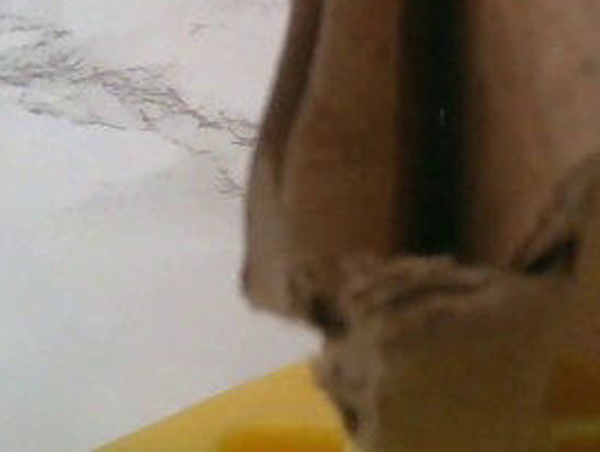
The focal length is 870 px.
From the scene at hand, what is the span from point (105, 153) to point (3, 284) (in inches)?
1.58

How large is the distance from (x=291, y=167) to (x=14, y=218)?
7.58 inches

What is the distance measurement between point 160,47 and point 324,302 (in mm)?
216

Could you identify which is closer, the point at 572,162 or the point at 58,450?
the point at 572,162

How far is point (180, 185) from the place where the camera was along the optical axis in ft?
0.743

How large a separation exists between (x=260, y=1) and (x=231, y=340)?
4.09 inches

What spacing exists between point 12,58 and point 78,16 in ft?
0.072

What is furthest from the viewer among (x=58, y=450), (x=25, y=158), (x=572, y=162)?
(x=25, y=158)

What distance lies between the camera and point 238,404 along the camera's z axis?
79 mm

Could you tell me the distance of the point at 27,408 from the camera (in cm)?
20.4

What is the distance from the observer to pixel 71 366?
0.207m

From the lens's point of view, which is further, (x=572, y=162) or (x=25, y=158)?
(x=25, y=158)

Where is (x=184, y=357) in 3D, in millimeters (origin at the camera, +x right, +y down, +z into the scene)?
(-25, 29, 204)

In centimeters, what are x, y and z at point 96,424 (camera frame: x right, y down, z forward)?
(-4.2, 4.1, 20.0)

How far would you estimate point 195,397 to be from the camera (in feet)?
0.652

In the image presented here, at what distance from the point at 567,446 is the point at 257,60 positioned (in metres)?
0.186

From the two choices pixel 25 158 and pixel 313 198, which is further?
pixel 25 158

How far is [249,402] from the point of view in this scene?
0.259 feet

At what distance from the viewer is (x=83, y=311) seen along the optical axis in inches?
8.39

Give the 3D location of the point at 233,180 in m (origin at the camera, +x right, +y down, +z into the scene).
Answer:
(-0.016, -0.012, 0.225)

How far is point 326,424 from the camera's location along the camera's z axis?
7.5 cm

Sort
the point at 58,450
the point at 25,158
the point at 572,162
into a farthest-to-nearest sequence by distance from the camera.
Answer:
1. the point at 25,158
2. the point at 58,450
3. the point at 572,162

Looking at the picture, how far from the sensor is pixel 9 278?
0.724 feet
